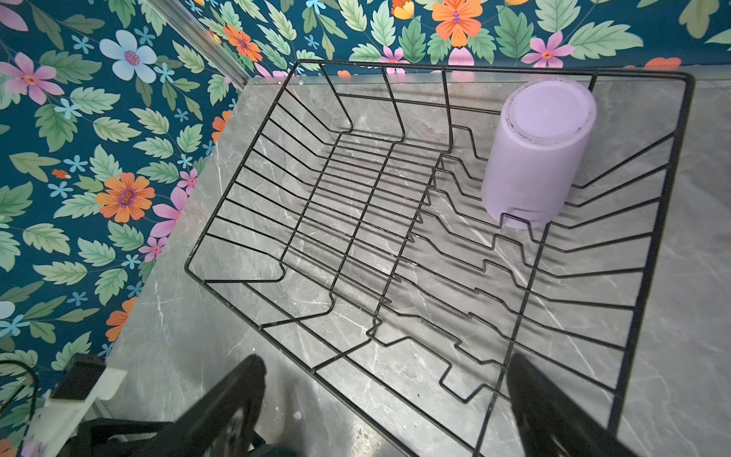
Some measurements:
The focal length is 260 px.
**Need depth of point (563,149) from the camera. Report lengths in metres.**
~0.18 m.

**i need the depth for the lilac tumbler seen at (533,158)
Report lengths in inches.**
~7 in.

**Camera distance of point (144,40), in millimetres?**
~544 mm.

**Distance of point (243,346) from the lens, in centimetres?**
~41 cm.

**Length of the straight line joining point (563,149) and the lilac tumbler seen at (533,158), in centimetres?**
~2 cm.

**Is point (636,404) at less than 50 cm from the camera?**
Yes.

